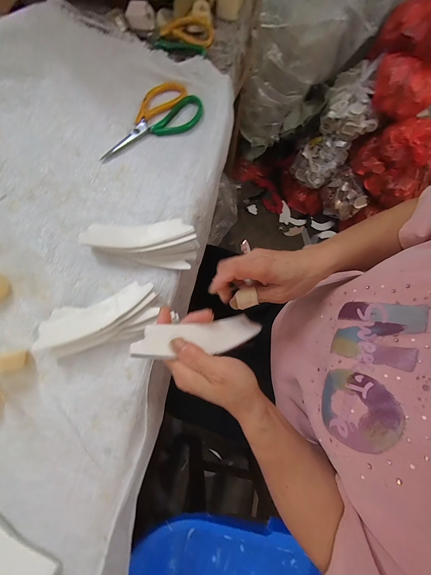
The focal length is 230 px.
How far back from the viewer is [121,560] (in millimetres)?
302

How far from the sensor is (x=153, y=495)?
2.793 ft

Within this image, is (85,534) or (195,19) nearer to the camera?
(85,534)

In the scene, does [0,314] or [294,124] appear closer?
[0,314]

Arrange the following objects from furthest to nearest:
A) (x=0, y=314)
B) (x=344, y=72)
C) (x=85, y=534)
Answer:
(x=344, y=72), (x=0, y=314), (x=85, y=534)

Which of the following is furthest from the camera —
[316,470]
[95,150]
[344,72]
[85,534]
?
[344,72]

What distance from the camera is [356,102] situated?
2.804 feet

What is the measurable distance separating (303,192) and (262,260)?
3.264 feet

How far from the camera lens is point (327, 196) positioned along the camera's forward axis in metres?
1.048

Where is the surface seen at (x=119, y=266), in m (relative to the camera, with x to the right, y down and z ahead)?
(-0.144, -0.031, 0.352)

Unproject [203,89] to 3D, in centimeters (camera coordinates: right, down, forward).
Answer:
(-2.2, -34.9, 41.3)

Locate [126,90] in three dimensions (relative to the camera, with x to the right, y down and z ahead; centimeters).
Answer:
(-16.3, -36.2, 42.9)

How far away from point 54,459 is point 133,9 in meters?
0.747

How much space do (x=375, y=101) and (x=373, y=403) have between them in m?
1.076

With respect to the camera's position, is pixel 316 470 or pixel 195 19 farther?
pixel 195 19

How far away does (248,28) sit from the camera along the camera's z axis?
19.87 inches

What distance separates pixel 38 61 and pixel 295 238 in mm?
1024

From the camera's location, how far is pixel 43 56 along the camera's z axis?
0.411m

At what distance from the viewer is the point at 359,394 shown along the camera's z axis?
0.666 feet

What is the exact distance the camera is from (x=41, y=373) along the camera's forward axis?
315mm

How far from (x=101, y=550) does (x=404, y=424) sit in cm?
35.9

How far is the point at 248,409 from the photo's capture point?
0.722ft

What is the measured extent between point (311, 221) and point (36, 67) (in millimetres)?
1088
